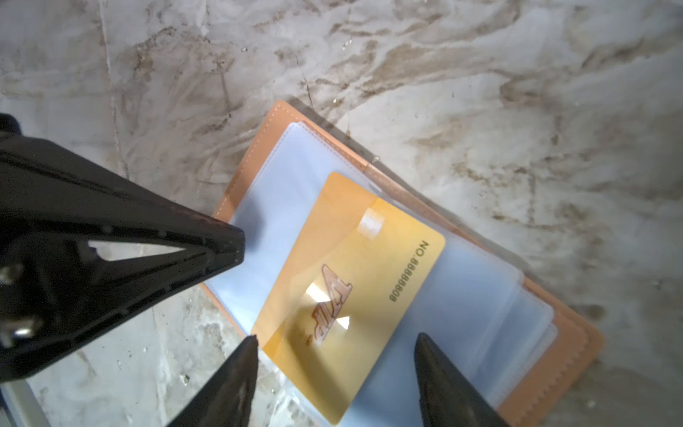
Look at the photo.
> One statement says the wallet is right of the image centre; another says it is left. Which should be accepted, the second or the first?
the first
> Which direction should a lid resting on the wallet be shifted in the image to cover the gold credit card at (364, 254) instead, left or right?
left
